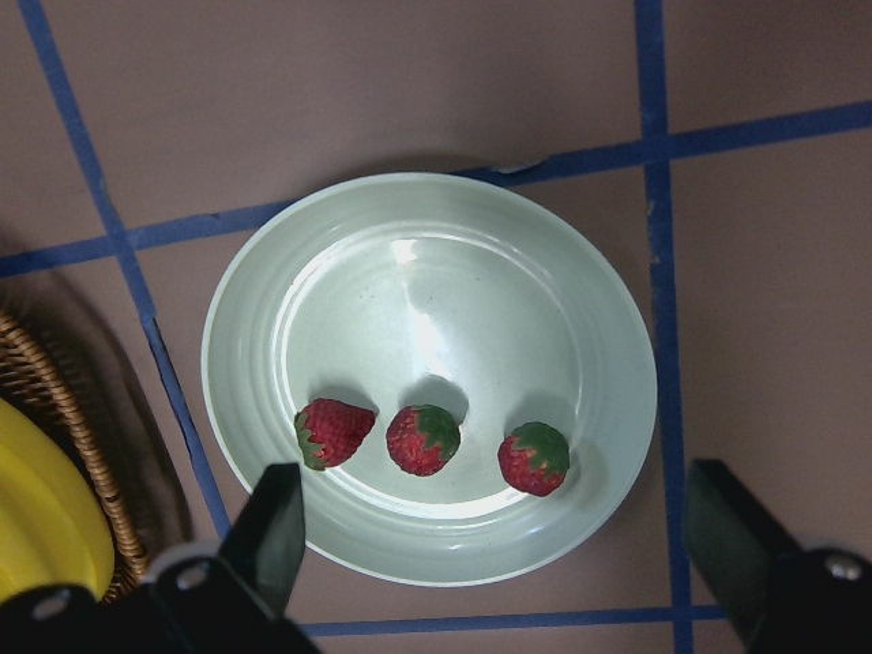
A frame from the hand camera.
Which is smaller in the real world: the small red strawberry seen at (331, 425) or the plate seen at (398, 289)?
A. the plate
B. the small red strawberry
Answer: B.
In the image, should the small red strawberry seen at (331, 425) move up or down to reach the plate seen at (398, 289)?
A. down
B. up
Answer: B.
